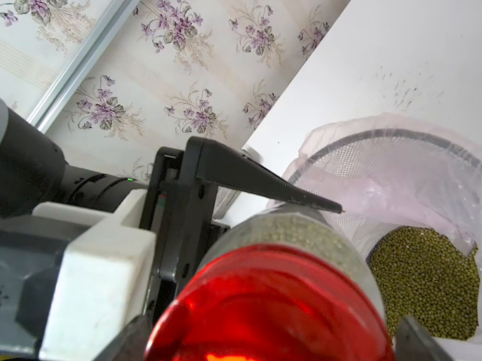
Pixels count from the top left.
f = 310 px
Operator: How should I move, left or right, to get my gripper in line with the red lid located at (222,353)?
[1] left [2] right
Robot: 1
